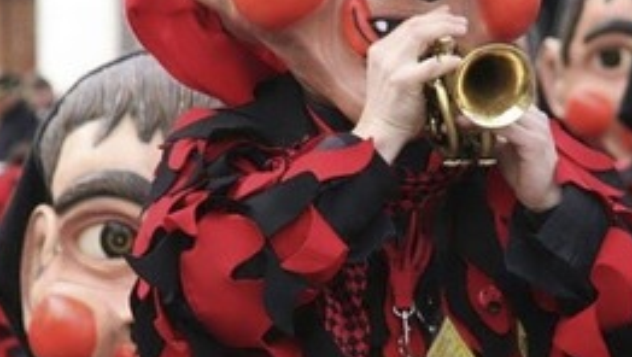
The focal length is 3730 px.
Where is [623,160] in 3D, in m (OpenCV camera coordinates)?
(1.11, -0.06, 13.38)

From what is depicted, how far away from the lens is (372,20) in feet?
19.2

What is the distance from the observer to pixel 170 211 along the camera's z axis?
5717 millimetres

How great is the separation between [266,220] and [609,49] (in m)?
7.92

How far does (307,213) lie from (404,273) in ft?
1.08

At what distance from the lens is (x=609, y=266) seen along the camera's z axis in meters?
5.68

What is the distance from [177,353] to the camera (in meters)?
5.86

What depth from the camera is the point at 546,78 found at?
13881mm

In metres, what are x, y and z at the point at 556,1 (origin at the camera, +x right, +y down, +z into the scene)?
(1.01, -0.75, 15.68)

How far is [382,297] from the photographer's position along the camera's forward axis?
5.80 meters

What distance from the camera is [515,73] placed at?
18.1 ft

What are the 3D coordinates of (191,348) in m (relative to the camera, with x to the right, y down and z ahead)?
(-0.19, 0.26, 5.68)

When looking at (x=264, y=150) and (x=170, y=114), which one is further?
(x=170, y=114)

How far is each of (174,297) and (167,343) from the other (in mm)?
234

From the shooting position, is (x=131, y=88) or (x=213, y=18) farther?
(x=131, y=88)

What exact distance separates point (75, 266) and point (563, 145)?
2088mm

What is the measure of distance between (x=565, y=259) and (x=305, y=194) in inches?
16.5

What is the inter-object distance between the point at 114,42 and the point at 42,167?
30276mm

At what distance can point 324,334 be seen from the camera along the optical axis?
224 inches

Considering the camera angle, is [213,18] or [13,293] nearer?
[213,18]

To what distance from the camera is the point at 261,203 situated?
5.59 m
